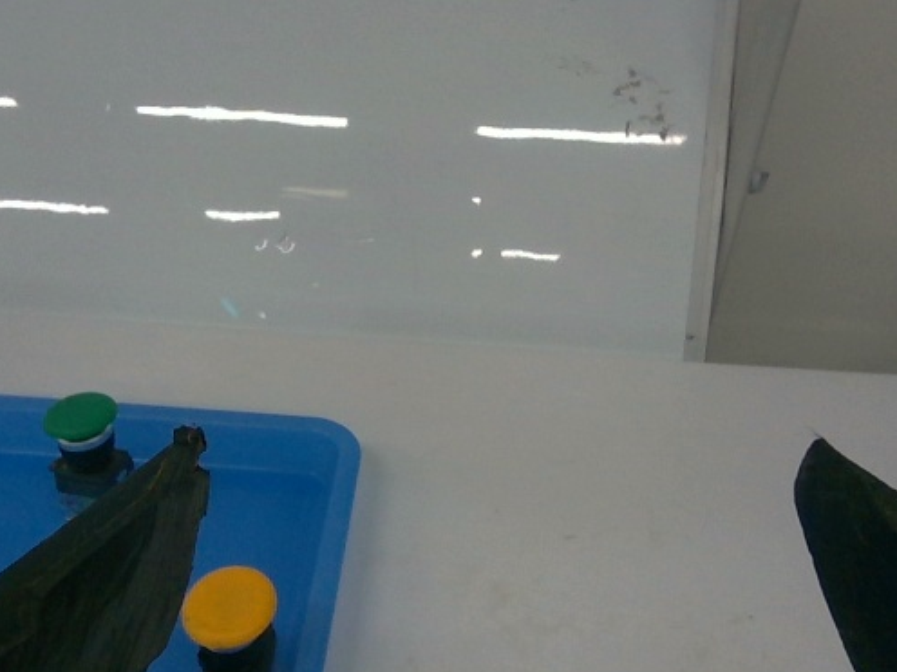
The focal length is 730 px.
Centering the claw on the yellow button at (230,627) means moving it 93 mm to the left and 191 mm down.
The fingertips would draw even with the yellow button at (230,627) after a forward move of 107 mm.
